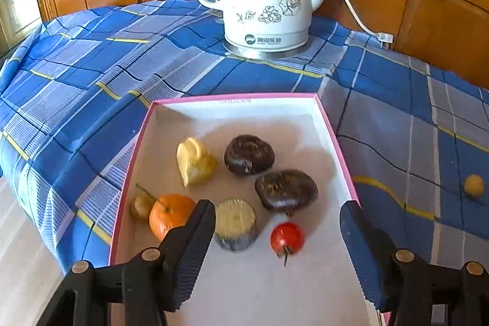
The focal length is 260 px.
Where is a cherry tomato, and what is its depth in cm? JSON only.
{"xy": [287, 238], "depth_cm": 17.1}
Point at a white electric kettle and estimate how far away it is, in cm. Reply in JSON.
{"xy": [264, 2], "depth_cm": 32.9}
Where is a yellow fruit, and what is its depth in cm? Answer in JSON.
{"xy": [195, 160], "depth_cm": 20.5}
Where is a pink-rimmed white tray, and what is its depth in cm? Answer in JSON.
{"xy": [237, 99], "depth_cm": 27.4}
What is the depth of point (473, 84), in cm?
44.9
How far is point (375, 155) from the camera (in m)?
0.250
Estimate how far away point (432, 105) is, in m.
0.346
